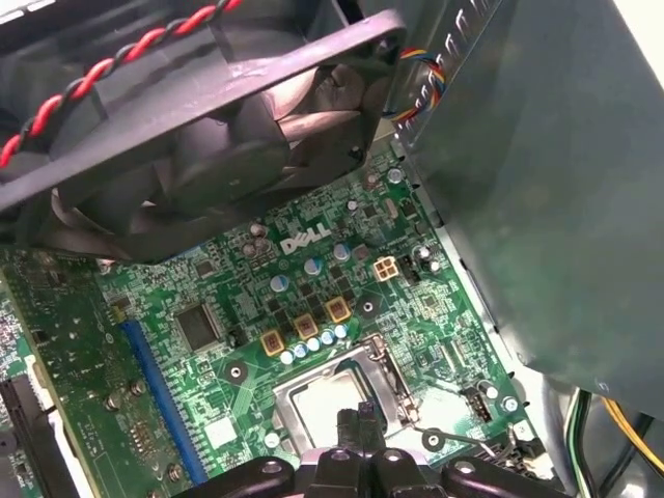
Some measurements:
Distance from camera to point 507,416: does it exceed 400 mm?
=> no
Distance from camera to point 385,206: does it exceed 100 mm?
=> yes
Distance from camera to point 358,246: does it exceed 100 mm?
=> yes
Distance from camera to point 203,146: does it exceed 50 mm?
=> yes
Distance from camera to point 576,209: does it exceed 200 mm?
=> no
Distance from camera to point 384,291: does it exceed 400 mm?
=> no
